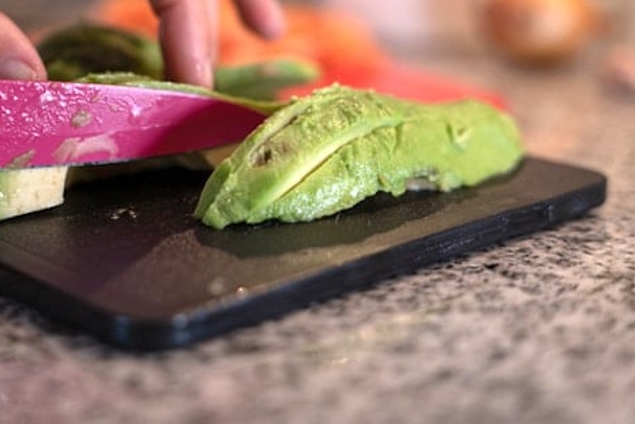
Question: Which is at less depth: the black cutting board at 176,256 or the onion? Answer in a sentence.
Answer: It looks like the black cutting board is nearer.

